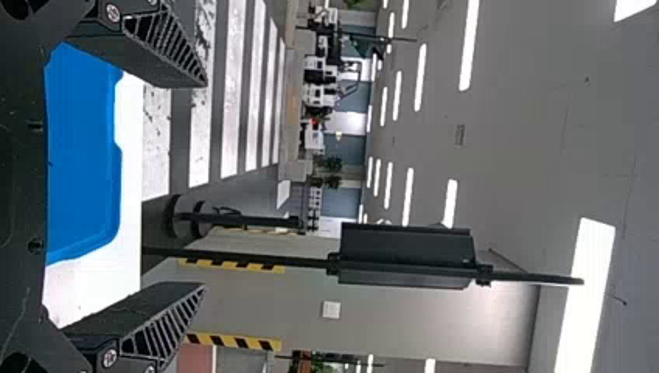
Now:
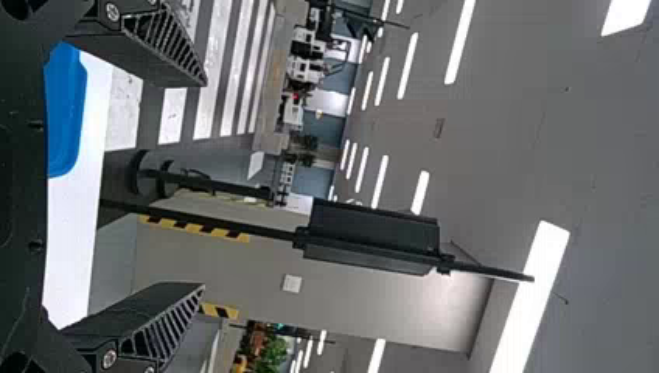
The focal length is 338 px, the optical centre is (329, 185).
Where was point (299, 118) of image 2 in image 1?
[320, 143]
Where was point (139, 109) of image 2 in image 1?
[168, 157]
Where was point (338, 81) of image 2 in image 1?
[353, 101]
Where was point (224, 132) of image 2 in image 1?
[249, 167]
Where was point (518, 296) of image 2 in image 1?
[569, 301]
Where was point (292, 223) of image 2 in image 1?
[324, 249]
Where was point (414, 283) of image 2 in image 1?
[456, 298]
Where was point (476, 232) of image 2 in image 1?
[514, 236]
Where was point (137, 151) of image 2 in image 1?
[170, 197]
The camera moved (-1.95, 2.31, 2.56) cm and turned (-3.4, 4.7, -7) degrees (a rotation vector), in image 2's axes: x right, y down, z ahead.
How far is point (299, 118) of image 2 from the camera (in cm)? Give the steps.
Same point in image 1: (320, 143)
Lens distortion: small
Without the rotation = (320, 143) rotated by (3.4, -4.7, 7) degrees = (298, 120)
Shift in y = 120 - 118 = 2 px, too small to triangulate
Depth by eye ≈ 974.5 cm
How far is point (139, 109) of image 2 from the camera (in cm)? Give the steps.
Same point in image 1: (168, 157)
Lens distortion: small
Without the rotation = (168, 157) rotated by (3.4, -4.7, 7) degrees = (137, 113)
Shift in y = 113 - 109 = 4 px, too small to triangulate
Depth by eye ≈ 209.2 cm
